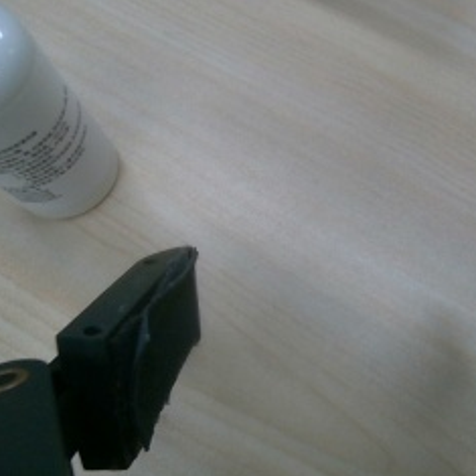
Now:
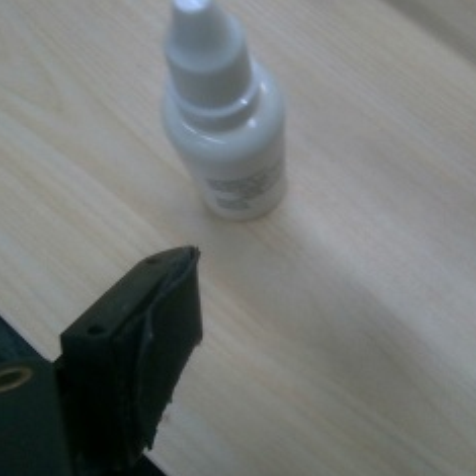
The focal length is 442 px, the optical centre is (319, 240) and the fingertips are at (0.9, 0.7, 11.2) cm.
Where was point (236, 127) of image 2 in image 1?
out of view
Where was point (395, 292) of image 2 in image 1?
[264, 270]
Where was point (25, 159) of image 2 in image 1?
out of view
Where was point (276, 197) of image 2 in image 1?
[104, 183]
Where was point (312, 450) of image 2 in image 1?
out of view
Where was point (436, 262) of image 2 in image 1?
[309, 227]
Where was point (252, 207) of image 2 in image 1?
[63, 196]
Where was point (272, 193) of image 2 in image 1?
[88, 176]
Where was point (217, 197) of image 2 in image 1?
[3, 186]
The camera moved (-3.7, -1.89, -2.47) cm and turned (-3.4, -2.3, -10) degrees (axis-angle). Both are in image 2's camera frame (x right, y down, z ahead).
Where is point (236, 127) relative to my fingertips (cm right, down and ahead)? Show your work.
Same point in image 1: out of view, so can't triangulate
Depth by eye ≈ 10.0 cm
Right of the camera = (x - centre x) · depth / focal length = (236 - 319) · 10.0 / 442 = -1.9 cm
Down from the camera = (y - centre y) · depth / focal length = (127 - 240) · 10.0 / 442 = -2.6 cm
Offset = (right, down, depth) - fingertips = (-1.9, -2.6, 10.0) - (0.9, 0.7, 11.2) = (-2.8, -3.3, -1.2) cm
Between the fingers? no
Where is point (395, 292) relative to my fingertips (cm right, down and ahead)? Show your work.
Same point in image 1: (264, 270)
Lens distortion: small
With the camera's turn undone = (264, 270) rotated by (3.4, 2.3, 10) degrees = (280, 235)
Parallax in x = 280 - 395 = -115 px
Pixels from centre = 280 - 319 = -39 px
Depth = (focal length · move right - pixels from centre · move ahead) / parallax = (442 · (-3.7) - (-39) · (-2.47)) / (-115) = (-1635.4 - 96.33) / (-115) = -1731.73 / (-115) = 15.1 cm
Right of the camera = (x - centre x) · depth / focal length = (395 - 319) · 15.1 / 442 = 2.6 cm
Down from the camera = (y - centre y) · depth / focal length = (292 - 240) · 15.1 / 442 = 1.8 cm
Offset = (right, down, depth) - fingertips = (2.6, 1.8, 15.1) - (0.9, 0.7, 11.2) = (1.7, 1.1, 3.9) cm
Between the fingers? no
